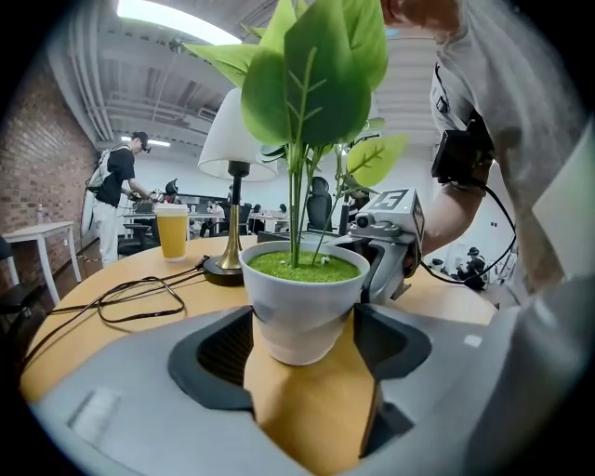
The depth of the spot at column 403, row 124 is 2095 mm.
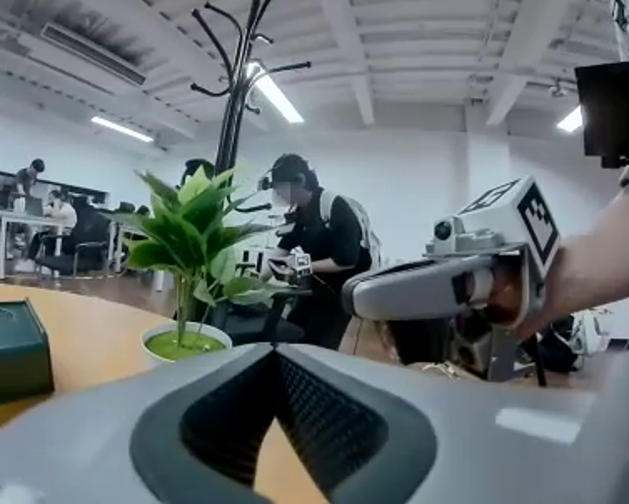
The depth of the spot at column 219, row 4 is 1602 mm.
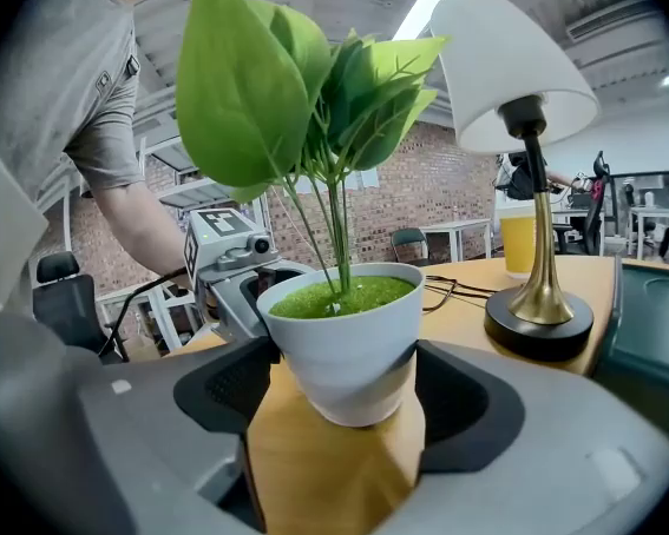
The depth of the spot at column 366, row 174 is 2065 mm.
